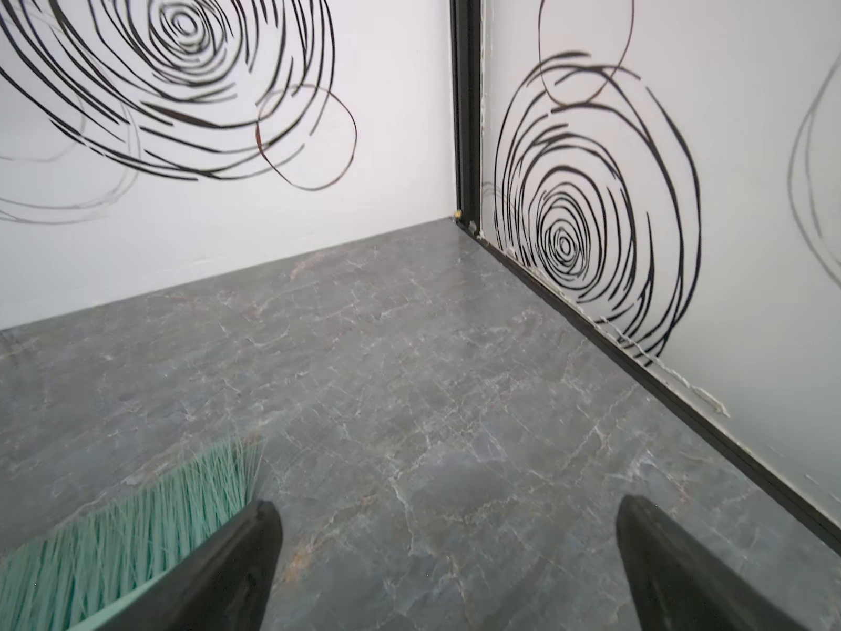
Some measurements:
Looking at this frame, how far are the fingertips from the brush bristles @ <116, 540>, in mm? 233
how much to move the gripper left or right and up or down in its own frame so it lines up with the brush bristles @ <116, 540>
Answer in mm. 190 to the left, 115 down
